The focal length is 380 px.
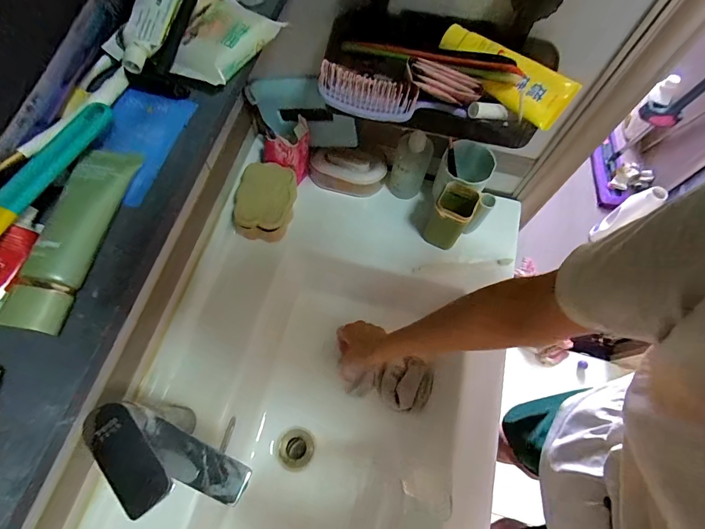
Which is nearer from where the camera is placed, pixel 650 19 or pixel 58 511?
pixel 650 19

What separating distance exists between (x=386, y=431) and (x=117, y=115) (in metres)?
0.635

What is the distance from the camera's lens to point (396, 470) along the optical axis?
674 mm

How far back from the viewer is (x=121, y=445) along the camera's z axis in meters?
0.350

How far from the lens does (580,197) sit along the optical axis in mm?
1477

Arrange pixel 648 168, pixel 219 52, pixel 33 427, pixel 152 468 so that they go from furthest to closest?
pixel 648 168, pixel 152 468, pixel 219 52, pixel 33 427

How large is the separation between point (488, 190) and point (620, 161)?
43.74 inches

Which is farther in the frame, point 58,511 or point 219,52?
point 58,511

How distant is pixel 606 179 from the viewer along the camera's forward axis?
146.9 cm

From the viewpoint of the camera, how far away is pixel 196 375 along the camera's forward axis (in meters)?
0.645

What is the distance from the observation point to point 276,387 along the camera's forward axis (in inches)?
27.26

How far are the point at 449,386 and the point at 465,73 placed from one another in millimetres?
541

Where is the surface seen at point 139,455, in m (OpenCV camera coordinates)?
(-0.198, 0.177, 0.353)

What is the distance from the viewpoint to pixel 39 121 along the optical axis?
0.273 meters

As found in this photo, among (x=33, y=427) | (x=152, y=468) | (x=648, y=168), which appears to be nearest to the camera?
(x=33, y=427)

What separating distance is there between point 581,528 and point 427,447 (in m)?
0.311

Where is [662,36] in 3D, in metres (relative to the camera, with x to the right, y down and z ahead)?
(0.324, -0.239, 0.397)

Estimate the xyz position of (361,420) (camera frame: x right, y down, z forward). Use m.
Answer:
(0.016, 0.288, 0.701)

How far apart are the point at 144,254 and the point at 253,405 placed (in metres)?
0.483

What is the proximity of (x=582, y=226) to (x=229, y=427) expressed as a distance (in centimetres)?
151.2

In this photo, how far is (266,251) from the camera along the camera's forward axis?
0.662m

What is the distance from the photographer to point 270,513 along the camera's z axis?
0.612 meters
